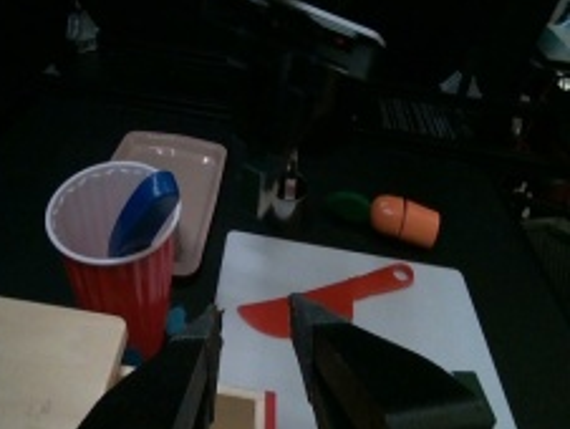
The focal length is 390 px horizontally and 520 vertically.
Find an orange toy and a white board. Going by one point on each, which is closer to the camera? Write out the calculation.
Orange toy: at (404, 218), depth ≈ 40.4 cm
White board: at (392, 326), depth ≈ 35.4 cm
Comparison: 35.4 < 40.4
Answer: white board
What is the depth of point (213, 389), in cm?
12.7
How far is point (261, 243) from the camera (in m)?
0.411
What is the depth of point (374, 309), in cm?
36.5
